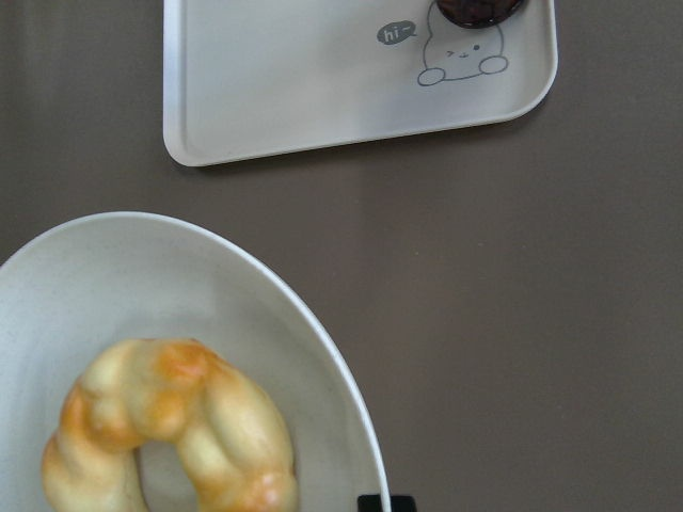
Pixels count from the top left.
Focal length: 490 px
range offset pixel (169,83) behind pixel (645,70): 13.5 cm
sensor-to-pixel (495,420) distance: 31.1 cm
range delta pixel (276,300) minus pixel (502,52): -16.0 cm
